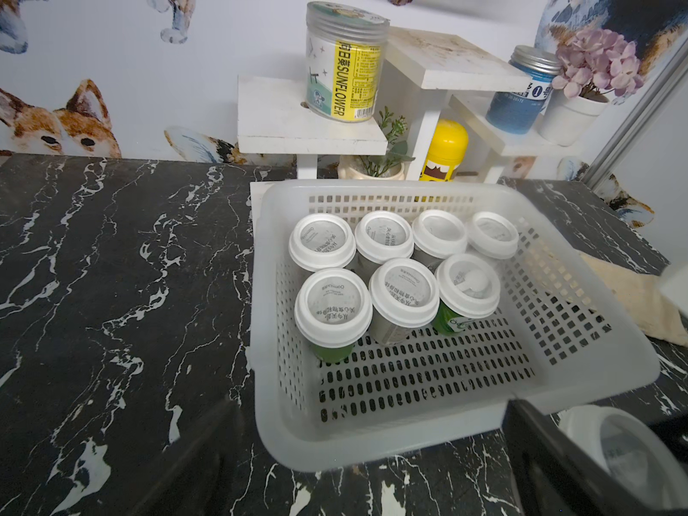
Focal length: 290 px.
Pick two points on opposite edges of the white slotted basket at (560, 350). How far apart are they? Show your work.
Actual size ~ 26.1 cm
Edges: (411, 181), (466, 435)
Apparent size = sqrt((466 - 411)**2 + (435 - 181)**2) = 260 px
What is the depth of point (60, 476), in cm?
21.4
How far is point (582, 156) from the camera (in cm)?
69.1
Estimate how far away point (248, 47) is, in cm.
41.9
